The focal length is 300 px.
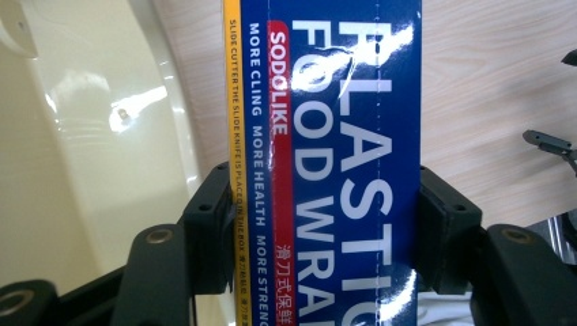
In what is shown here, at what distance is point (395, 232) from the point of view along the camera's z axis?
0.277 ft

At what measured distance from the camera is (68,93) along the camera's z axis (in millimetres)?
300

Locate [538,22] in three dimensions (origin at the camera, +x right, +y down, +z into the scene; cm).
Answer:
(32.5, -18.4, 38.3)

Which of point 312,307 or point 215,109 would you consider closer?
point 312,307

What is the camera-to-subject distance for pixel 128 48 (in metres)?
0.305

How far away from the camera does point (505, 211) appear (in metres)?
0.412

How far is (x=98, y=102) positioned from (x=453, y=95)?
41.5 centimetres

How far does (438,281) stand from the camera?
0.250 ft

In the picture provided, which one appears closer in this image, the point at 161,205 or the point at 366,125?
the point at 366,125

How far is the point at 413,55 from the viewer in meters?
0.082

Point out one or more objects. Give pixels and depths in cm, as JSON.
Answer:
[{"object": "plastic wrap box", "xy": [323, 163], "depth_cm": 8.2}, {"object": "cream tray", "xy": [102, 151], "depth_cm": 31.0}]

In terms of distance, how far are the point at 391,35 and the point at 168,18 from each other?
29.6 centimetres

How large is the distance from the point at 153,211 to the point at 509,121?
1.531 feet

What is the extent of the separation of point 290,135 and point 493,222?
44.6 centimetres

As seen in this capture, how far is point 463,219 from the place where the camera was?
0.072m

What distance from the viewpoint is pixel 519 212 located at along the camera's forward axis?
16.40 inches

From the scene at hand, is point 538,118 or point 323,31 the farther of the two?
point 538,118

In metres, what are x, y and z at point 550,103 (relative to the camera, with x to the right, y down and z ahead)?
(0.359, -0.082, 0.403)
